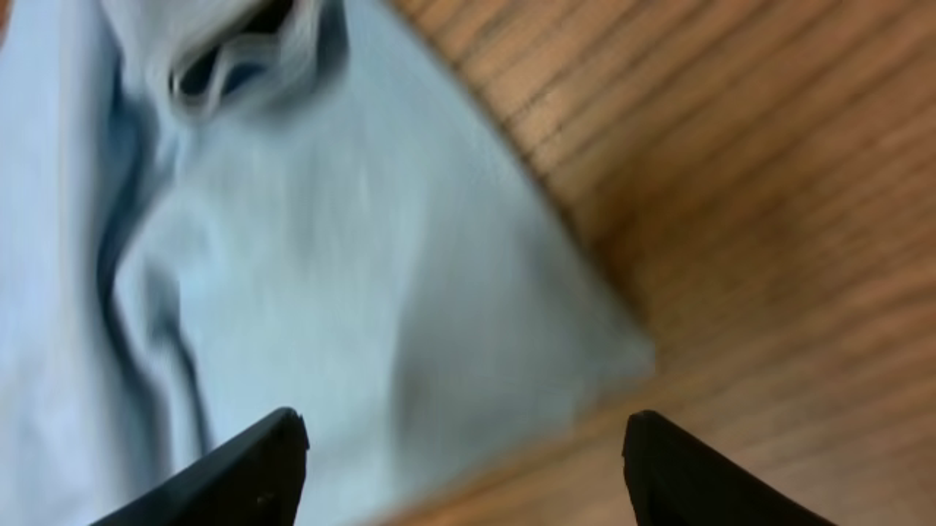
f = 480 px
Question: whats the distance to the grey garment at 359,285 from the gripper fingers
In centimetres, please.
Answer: Around 7.3 cm to the grey garment at 359,285.

